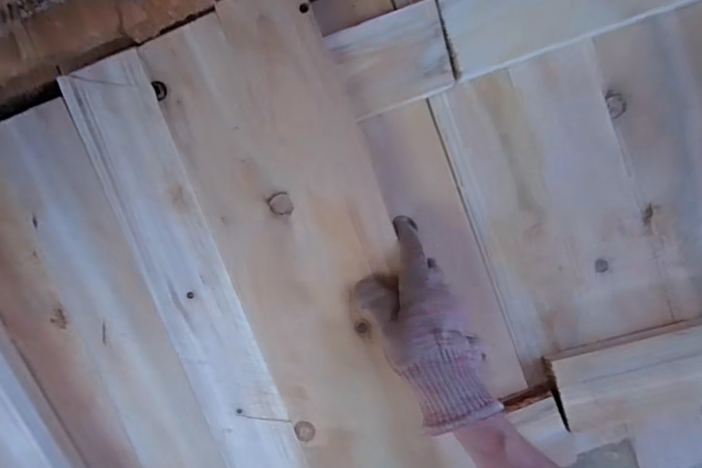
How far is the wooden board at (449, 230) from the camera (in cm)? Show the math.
Edges: (396, 107), (500, 397)
Physical span ≈ 28.2 cm
Span in pixels = sqrt((500 - 396)^2 + (397 - 107)^2) = 308 px
Focal length ≈ 460 px
Depth = focal length * physical span / span in pixels = 460 * 28.2 / 308 = 42.1 cm
